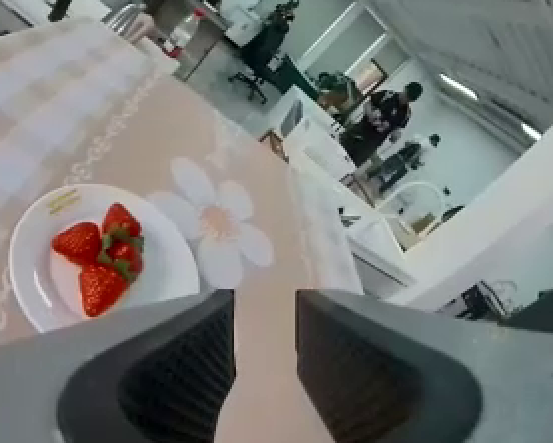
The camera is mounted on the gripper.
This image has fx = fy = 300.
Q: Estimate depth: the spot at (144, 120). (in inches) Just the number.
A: 14.2
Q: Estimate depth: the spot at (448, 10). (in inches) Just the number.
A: 124.8
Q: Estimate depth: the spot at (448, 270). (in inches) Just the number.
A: 48.4
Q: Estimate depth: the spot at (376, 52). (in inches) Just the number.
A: 187.9
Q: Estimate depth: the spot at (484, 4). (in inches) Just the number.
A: 95.2
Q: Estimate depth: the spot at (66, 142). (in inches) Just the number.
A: 10.0
